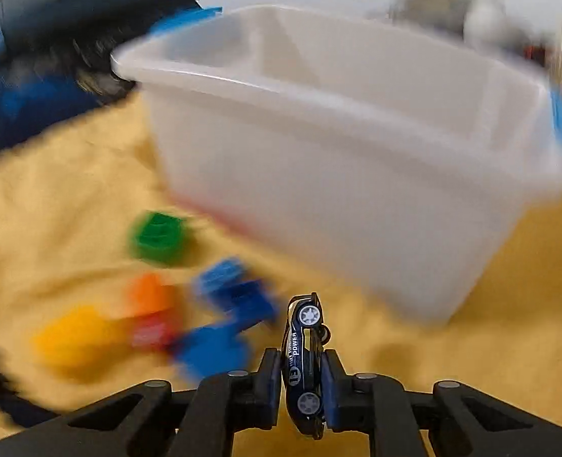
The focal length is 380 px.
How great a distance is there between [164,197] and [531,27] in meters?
0.67

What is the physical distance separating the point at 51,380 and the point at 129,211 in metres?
0.16

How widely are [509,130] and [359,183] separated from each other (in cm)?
16.5

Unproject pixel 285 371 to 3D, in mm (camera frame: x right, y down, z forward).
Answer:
(1, 49, 125)

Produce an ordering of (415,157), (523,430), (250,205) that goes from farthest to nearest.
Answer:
(250,205)
(415,157)
(523,430)

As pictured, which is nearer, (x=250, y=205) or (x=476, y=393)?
(x=476, y=393)

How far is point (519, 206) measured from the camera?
13.1 cm

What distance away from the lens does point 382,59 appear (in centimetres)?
29.4

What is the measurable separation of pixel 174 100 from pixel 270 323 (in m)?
0.15

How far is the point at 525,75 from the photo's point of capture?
0.23m

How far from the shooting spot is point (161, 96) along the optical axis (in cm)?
22.6

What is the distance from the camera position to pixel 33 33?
44.0 cm

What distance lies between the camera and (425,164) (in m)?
0.15

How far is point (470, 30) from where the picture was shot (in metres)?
0.50

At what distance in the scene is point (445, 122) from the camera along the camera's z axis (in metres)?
0.29

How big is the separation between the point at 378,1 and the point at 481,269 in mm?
768

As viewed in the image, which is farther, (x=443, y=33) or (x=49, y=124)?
(x=49, y=124)

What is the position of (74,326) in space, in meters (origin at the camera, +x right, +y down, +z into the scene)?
(-0.128, 0.056, 0.202)

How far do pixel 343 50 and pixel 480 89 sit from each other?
0.12 meters

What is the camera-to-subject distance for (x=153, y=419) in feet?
0.23

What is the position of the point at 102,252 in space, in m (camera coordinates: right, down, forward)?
(-0.140, 0.016, 0.273)

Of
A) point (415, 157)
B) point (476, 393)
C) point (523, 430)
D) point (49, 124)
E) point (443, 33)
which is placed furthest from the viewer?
point (49, 124)

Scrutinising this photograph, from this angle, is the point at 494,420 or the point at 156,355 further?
the point at 156,355
